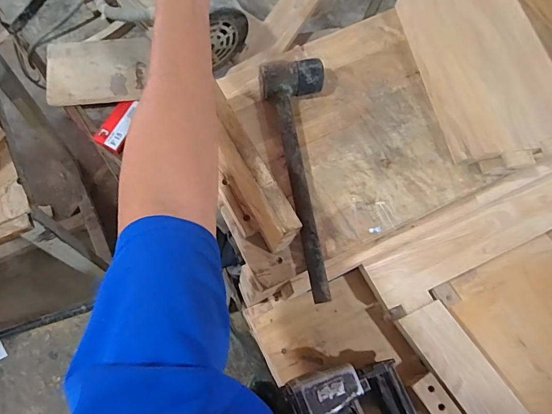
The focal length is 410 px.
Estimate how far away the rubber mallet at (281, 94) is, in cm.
52.9
